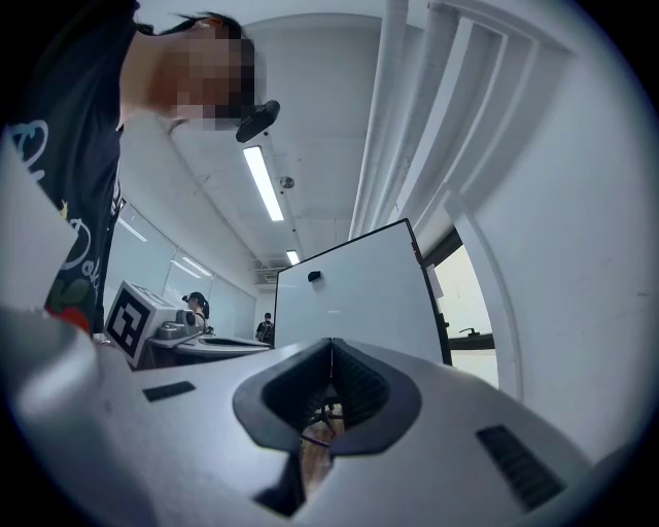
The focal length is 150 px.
Between the point at (249, 177) and the point at (403, 169), the one that comes first in depth is the point at (403, 169).
Looking at the point at (278, 188) and the point at (459, 241), what sits nearer the lens is the point at (459, 241).
From the viewpoint of this photo, the point at (463, 305) is 1059 millimeters away.
The distance from the camera to the point at (376, 199) is 1170 millimeters.
A string stretched from the point at (403, 169) to the point at (278, 188) would measure 2212 millimeters.
The range from the camera to the point at (418, 266) is 766 millimeters.
